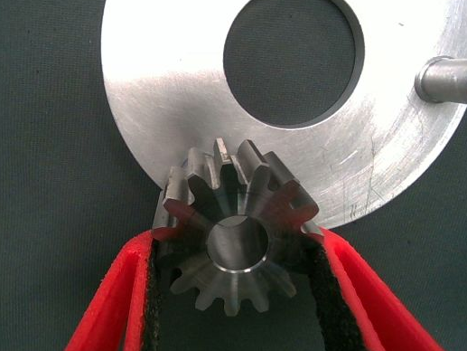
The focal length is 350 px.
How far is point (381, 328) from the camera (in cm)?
6.8
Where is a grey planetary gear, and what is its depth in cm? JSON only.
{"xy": [234, 232], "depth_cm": 9.3}
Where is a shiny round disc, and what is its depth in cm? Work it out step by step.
Pixel: (170, 79)
Edges: (105, 80), (413, 80)
Apparent span = 413 - 105 = 308 px
Real span ≈ 10.7 cm
Distance = focal length · real span / apparent span = 350 · 10.7 / 308 = 12.2 cm
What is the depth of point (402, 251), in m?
0.15
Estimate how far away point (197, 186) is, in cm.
8.1
